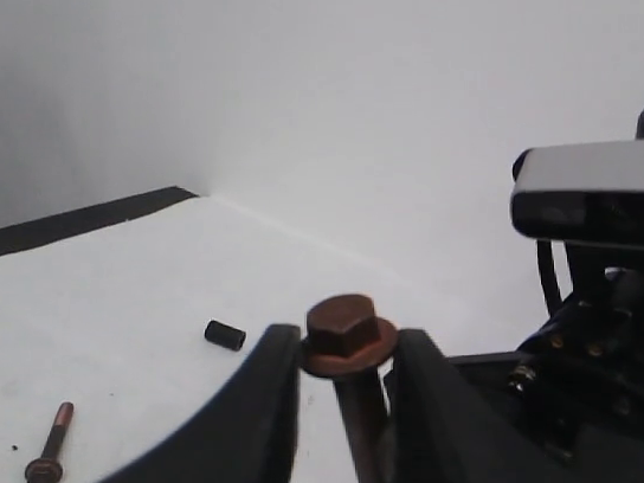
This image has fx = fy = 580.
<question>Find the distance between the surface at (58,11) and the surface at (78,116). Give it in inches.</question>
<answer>5.9</answer>
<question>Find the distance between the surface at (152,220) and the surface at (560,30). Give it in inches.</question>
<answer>20.5</answer>
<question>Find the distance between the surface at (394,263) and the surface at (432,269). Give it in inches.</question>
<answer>2.0</answer>
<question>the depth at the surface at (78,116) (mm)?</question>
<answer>898</answer>
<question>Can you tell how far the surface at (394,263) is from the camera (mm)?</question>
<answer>746</answer>
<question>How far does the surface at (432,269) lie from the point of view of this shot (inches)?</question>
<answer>28.6</answer>
